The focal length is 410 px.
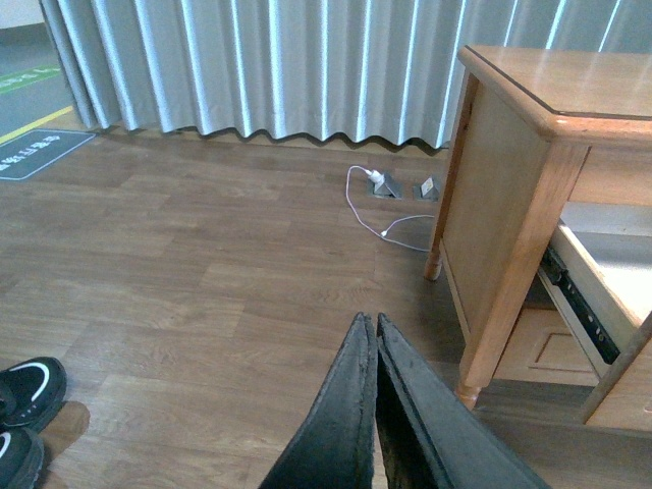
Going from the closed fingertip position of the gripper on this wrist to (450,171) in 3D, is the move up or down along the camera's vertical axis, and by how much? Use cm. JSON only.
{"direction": "up", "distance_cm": 17.7}

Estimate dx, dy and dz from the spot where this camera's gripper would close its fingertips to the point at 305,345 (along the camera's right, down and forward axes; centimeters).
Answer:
(-5.0, 17.3, 72.7)

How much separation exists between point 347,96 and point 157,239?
37.42 inches

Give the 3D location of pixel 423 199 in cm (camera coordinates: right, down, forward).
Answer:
(32.9, -17.2, 136.9)

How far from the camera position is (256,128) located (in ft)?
5.704

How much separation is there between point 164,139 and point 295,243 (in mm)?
1006

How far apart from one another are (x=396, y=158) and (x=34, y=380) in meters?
1.390

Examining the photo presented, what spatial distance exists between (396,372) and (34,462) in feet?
2.373

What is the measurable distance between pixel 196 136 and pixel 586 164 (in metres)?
1.677

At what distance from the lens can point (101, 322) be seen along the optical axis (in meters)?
0.870

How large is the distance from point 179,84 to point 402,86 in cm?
89.3

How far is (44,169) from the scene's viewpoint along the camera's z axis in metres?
1.488

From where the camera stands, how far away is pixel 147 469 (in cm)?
61.4

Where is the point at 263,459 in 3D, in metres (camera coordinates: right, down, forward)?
(-0.097, 0.326, 0.629)

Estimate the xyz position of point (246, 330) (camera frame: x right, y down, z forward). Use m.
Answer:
(-0.168, 0.170, 0.860)

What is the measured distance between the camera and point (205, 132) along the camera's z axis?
1725 millimetres

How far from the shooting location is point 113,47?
154.2 cm

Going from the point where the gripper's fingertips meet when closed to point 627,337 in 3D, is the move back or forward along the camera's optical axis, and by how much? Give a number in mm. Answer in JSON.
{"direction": "forward", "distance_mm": 240}

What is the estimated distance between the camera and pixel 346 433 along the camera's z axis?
0.064 meters

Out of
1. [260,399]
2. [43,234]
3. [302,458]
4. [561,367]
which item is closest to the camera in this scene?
[302,458]

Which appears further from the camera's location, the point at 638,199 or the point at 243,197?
the point at 243,197

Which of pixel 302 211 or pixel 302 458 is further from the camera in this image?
pixel 302 211

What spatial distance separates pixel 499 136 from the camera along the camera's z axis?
21.28 inches

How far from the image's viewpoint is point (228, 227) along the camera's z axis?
3.900ft

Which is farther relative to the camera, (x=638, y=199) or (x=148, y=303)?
(x=148, y=303)

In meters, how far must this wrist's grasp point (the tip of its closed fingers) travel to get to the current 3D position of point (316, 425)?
0.038

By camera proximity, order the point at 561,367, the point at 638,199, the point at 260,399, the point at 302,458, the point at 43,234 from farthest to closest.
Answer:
the point at 43,234, the point at 260,399, the point at 561,367, the point at 638,199, the point at 302,458
